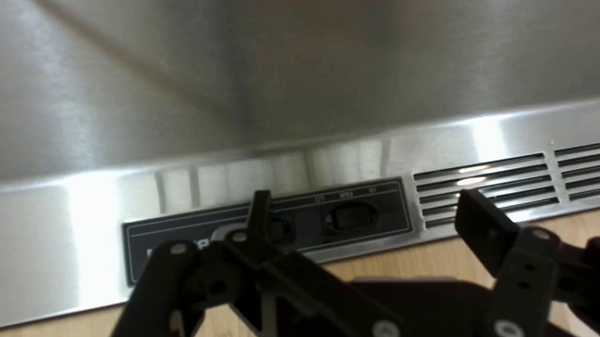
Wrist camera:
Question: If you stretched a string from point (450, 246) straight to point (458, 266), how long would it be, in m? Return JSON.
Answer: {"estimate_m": 0.011}

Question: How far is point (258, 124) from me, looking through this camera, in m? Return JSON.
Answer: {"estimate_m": 0.164}

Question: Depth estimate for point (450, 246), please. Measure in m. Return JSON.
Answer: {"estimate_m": 0.188}

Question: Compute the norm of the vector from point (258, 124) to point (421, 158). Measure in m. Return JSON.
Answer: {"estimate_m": 0.092}

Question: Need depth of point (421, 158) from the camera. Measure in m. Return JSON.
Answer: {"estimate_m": 0.191}

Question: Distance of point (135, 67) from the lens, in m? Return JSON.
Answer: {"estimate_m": 0.121}

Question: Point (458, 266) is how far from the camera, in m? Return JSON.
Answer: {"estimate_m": 0.187}

